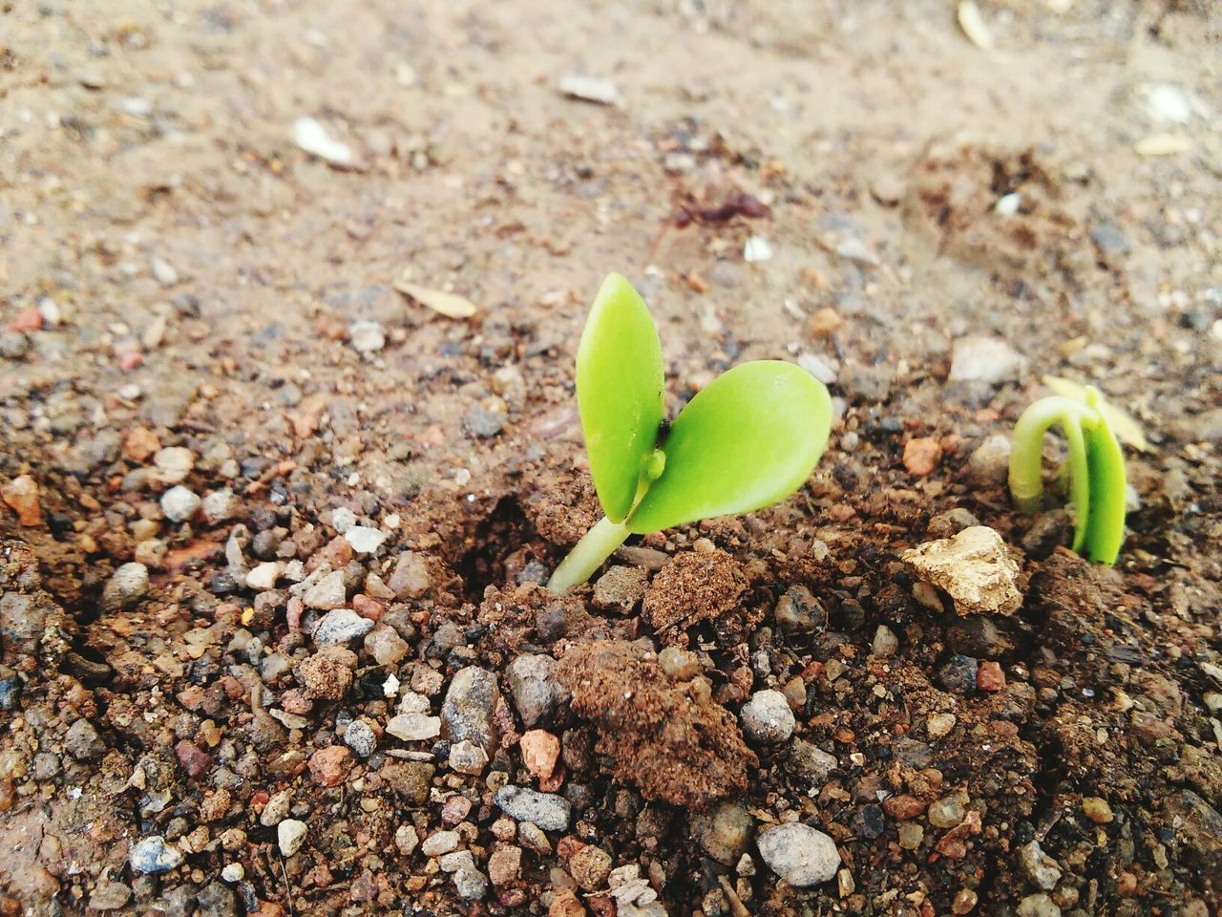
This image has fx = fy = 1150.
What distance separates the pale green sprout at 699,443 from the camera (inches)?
About 5.2 in from the camera.
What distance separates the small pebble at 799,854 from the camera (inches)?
About 5.1 in from the camera.
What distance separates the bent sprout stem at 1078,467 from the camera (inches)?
About 5.9 in from the camera.
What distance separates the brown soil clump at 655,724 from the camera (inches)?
About 5.3 in from the camera.
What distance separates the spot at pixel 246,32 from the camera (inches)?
About 8.7 in from the camera.
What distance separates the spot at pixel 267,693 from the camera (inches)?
About 5.6 in from the camera.
